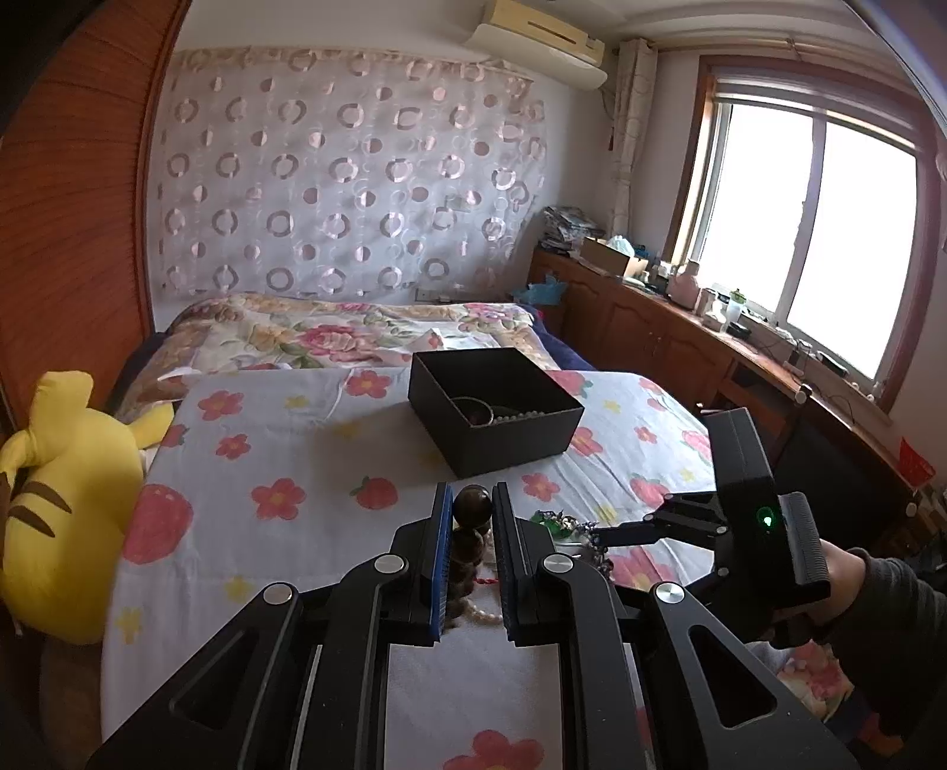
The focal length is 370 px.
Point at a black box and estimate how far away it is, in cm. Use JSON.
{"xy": [501, 378], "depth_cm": 41.8}
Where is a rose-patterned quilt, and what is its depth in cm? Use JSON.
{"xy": [248, 330], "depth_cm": 96.7}
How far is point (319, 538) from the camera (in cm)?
22.7
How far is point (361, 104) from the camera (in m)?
1.365
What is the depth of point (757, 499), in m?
0.117
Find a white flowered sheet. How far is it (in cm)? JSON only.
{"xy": [290, 477], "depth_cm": 26.6}
